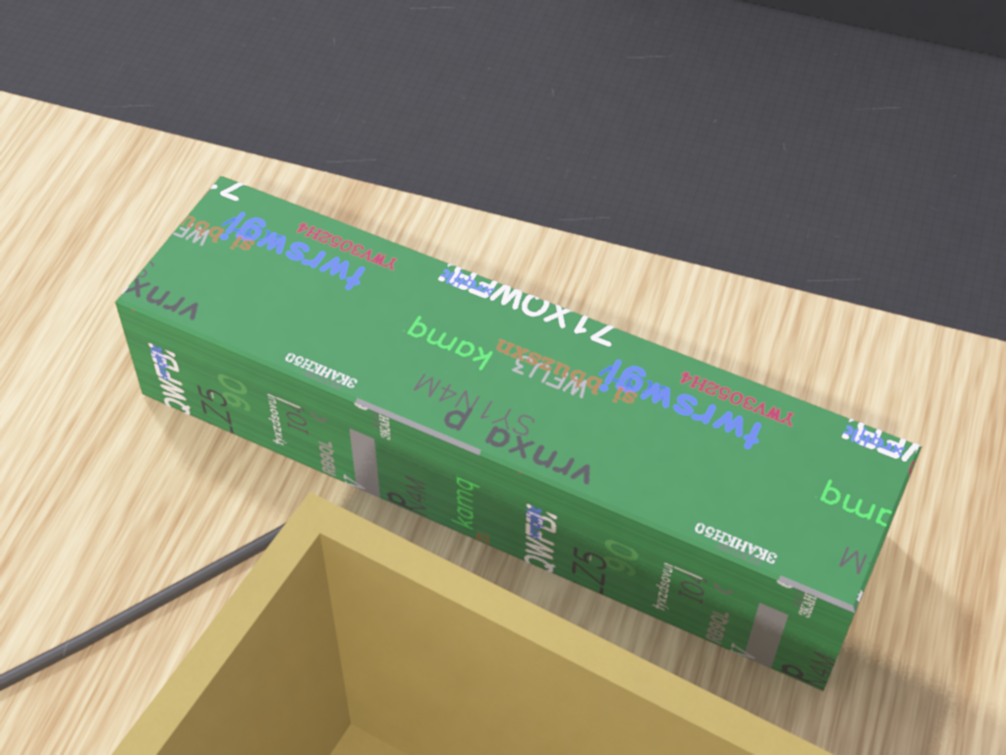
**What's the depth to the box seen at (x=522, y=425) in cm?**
34.1 cm

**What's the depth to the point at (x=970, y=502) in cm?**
37.4 cm

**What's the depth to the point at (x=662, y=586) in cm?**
34.2 cm

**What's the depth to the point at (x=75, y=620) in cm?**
35.3 cm

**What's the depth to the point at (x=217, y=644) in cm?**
26.0 cm

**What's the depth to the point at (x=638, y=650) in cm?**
35.0 cm

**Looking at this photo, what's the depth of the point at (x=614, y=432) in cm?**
34.0 cm

